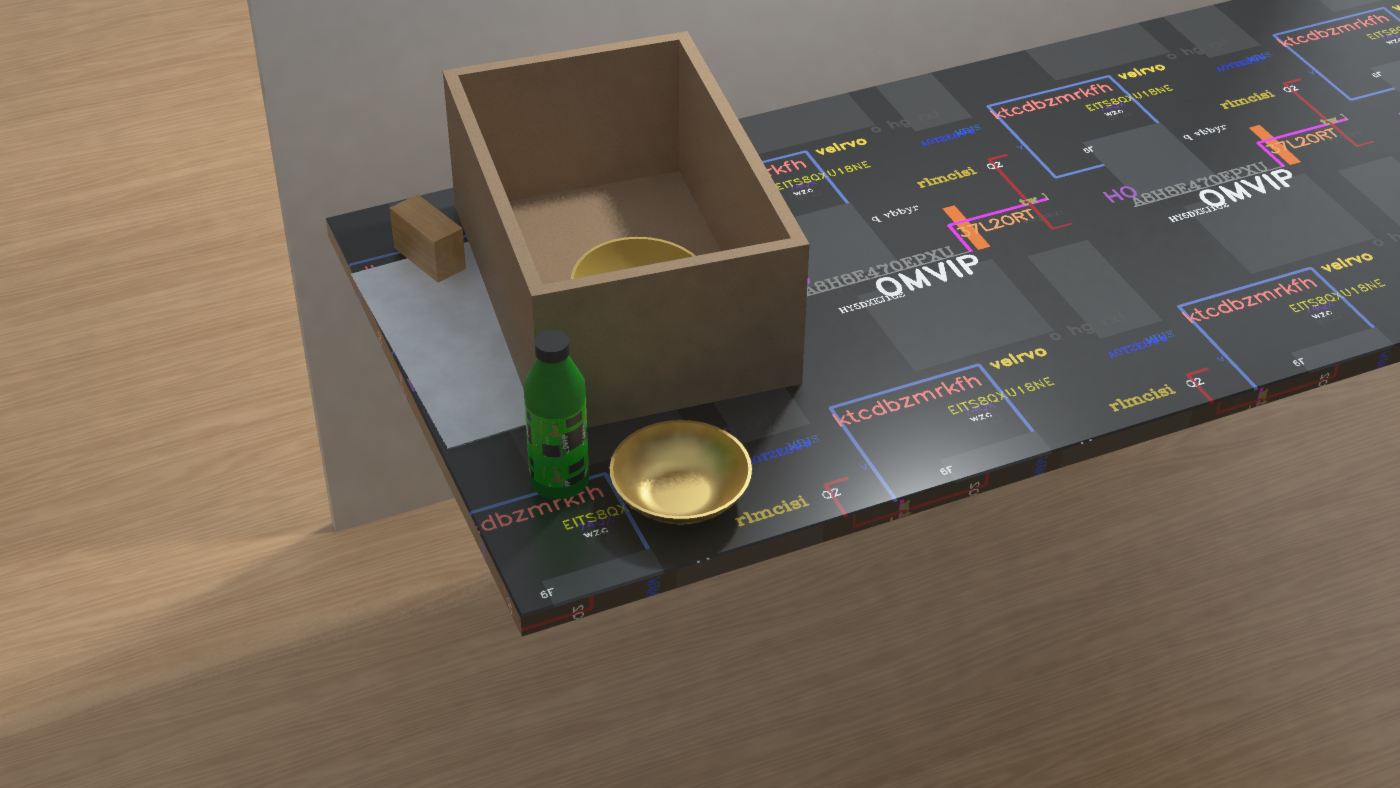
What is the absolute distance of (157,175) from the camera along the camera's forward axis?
3.336 m

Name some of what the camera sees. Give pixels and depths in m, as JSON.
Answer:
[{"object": "bowl", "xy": [680, 471], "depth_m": 1.871}, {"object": "bottle", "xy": [556, 419], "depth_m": 1.783}]

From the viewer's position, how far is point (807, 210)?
217.8 cm

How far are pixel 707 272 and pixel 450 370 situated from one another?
0.975 feet

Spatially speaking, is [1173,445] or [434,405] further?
[1173,445]

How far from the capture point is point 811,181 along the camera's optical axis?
2.217 m

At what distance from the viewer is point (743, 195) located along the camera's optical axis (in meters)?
1.991

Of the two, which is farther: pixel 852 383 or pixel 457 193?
pixel 457 193

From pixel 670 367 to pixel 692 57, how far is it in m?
0.371

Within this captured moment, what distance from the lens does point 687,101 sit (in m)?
2.130

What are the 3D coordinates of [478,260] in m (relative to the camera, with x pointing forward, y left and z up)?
(2.086, 0.227, 0.137)

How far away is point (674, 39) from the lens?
211.3 centimetres

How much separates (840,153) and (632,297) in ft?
1.668

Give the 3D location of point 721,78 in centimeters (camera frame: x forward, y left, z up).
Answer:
(251.4, -2.7, 38.9)

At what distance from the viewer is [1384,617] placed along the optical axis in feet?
8.623

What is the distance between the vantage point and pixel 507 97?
2.096 meters

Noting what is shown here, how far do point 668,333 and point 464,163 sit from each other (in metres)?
0.321

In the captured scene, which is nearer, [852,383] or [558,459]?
[558,459]
